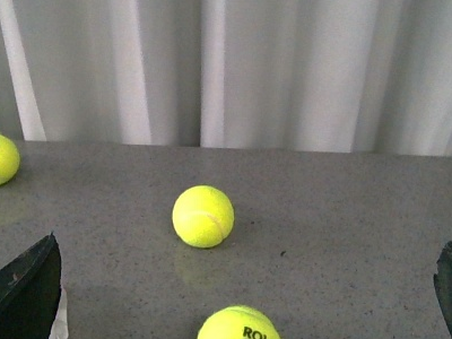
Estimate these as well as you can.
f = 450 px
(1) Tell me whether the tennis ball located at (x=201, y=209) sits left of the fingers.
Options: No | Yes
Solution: Yes
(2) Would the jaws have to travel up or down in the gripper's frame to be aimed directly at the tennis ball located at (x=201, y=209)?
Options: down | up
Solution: down
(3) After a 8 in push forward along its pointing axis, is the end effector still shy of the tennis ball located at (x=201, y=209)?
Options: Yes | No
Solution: Yes
